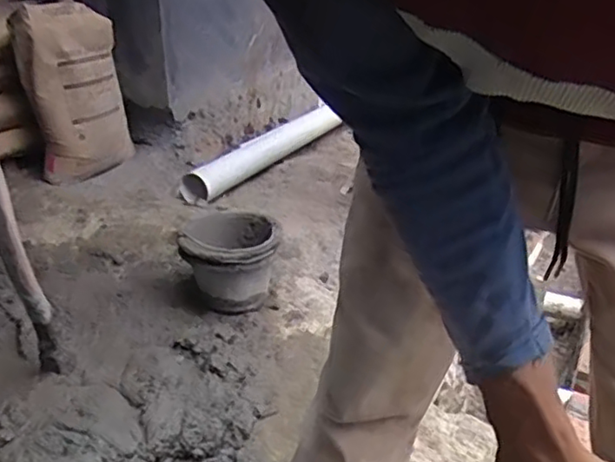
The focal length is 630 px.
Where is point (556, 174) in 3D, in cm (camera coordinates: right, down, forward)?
(22.0, -5.0, 55.6)

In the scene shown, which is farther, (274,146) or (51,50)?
(274,146)

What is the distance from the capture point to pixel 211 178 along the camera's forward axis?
237.6cm

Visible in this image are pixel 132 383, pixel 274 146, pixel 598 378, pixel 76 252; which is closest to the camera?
pixel 598 378

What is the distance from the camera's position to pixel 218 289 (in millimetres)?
1594

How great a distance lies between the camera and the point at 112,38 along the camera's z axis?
2357 millimetres

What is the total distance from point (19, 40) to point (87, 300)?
1.045 m

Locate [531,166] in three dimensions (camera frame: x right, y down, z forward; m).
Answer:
(0.200, -0.058, 0.563)

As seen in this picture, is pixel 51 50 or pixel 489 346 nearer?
pixel 489 346

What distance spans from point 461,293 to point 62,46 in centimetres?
215.8

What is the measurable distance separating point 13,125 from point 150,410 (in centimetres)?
165.9

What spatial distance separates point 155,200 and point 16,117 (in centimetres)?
62.1

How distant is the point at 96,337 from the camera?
150.8 cm

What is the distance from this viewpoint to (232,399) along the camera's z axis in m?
1.241

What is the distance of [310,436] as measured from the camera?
68.3 cm

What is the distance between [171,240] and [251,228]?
1.499ft

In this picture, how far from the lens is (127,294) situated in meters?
1.695

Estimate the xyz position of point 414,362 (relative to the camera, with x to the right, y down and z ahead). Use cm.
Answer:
(10.5, 12.8, 61.5)

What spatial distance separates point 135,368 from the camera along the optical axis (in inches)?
51.74

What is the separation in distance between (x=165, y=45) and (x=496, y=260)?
91.30 inches

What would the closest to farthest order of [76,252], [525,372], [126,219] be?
[525,372], [76,252], [126,219]

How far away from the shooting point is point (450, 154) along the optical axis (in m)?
0.417

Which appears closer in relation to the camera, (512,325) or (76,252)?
(512,325)
